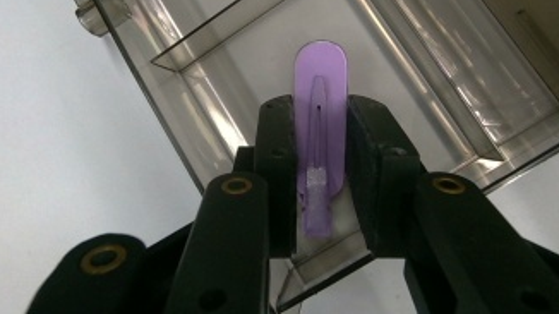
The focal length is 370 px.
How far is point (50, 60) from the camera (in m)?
0.13
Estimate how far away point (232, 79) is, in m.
0.12
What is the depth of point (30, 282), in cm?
12.3
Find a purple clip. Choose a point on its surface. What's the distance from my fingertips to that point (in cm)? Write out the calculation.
Where the fingertips would meet: pixel (320, 129), depth ~ 11.2 cm
Purple clip: pixel (319, 66), depth ~ 9.2 cm
Ahead = object depth - fingertip depth = 9.2 - 11.2 = -2.0 cm
Right of the fingertips ~ -0.2 cm
Down from the fingertips ~ -1.7 cm
Straight-line distance = sqrt(ahead**2 + right**2 + down**2) = sqrt((-2.0)**2 + (-0.2)**2 + (-1.7)**2) = 2.6 cm
